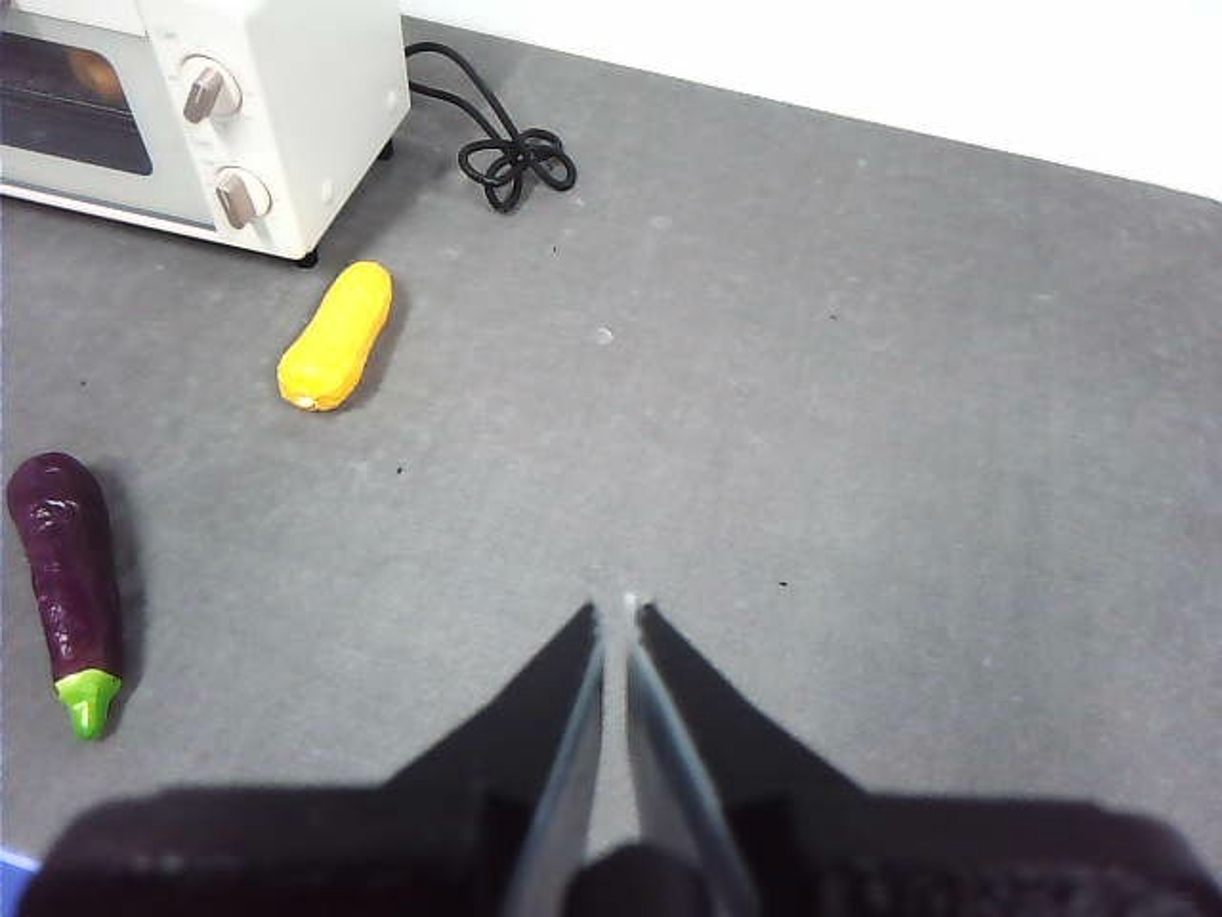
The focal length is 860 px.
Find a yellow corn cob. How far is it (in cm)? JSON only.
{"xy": [319, 371], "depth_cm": 53.4}
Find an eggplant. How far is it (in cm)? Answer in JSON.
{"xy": [58, 505], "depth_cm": 45.7}
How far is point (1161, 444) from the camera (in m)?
0.615
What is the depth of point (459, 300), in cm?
63.4
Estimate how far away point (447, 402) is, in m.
0.576
